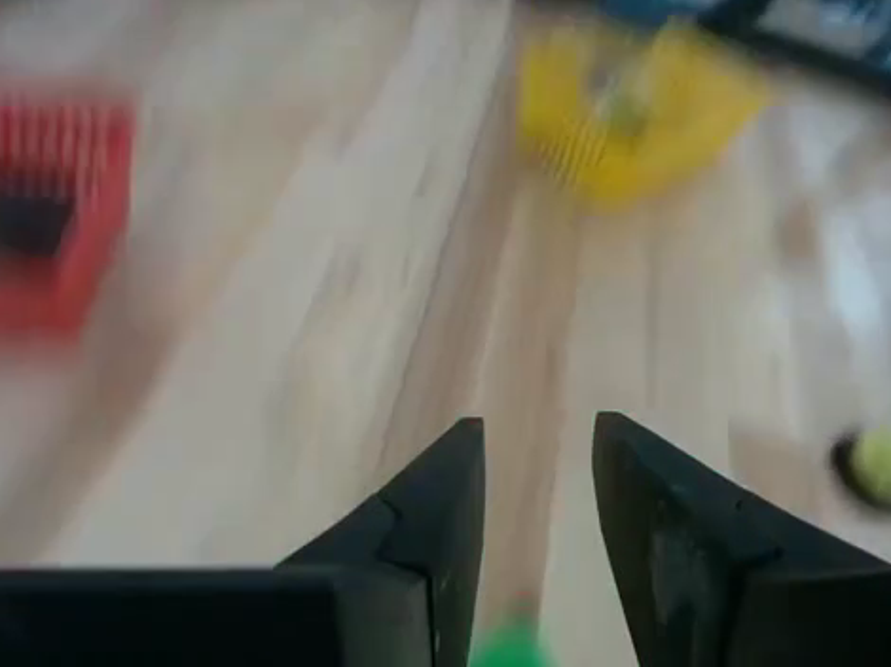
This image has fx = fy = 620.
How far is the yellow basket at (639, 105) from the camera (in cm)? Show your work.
True size ≈ 15.4 cm
Opposite edges: (520, 114), (753, 114)
Apparent size = 753 - 520 = 233 px
Distance = focal length · true size / apparent size = 620 · 15.4 / 233 = 41.0 cm
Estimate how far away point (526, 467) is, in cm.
27.2
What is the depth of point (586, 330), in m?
0.33
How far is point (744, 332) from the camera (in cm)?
35.7
